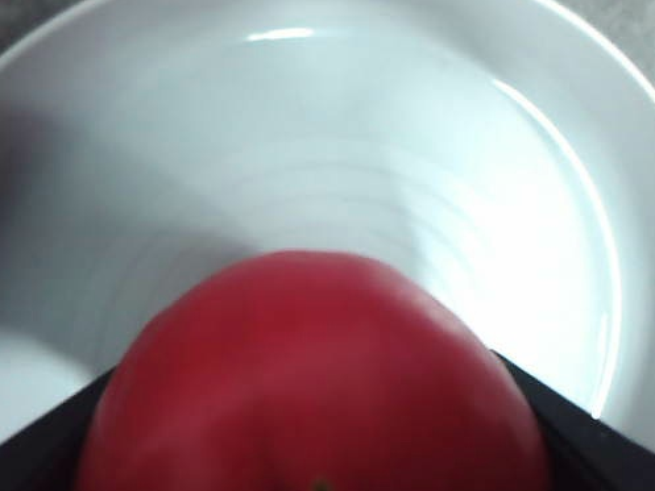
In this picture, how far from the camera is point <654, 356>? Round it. Approximately 15cm.
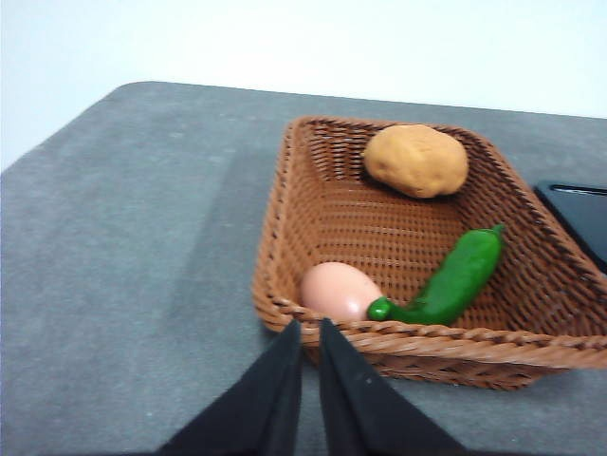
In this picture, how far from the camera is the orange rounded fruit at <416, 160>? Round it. Approximately 37cm.
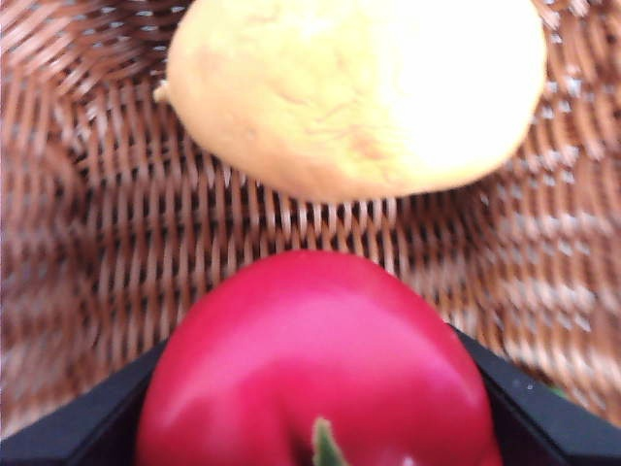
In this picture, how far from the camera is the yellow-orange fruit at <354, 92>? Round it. Approximately 9cm.
